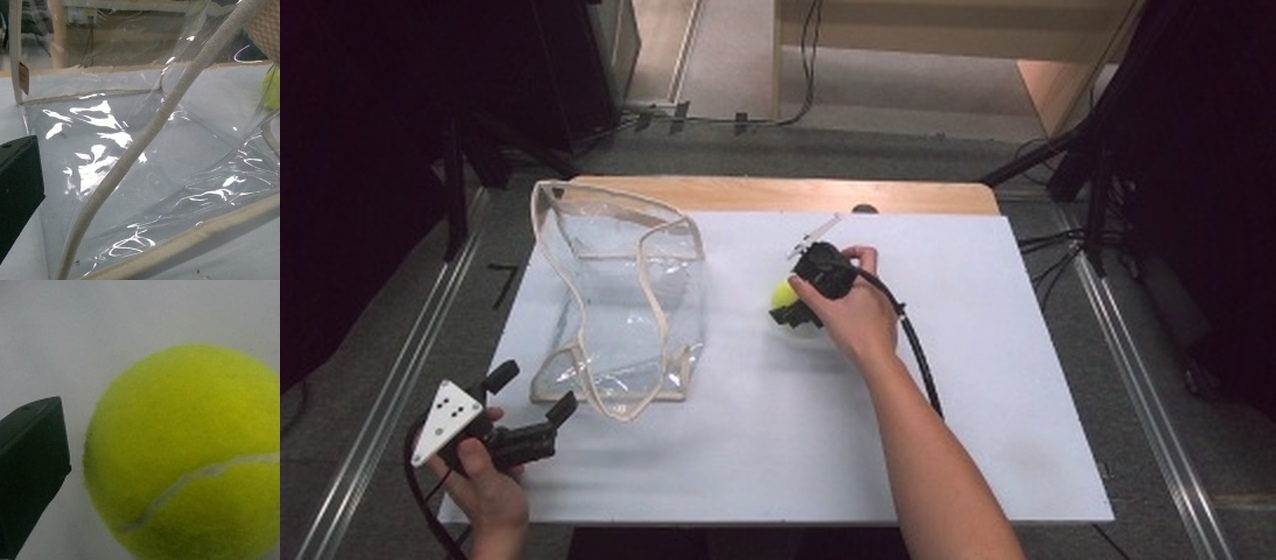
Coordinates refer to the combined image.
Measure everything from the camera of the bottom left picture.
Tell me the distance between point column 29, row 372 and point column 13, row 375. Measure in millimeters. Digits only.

8

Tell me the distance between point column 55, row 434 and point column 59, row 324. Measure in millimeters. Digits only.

84

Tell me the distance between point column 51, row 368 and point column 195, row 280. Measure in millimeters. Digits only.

84

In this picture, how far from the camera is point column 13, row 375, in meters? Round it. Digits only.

0.15

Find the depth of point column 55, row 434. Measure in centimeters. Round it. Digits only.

9

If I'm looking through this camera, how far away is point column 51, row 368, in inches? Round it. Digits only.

6

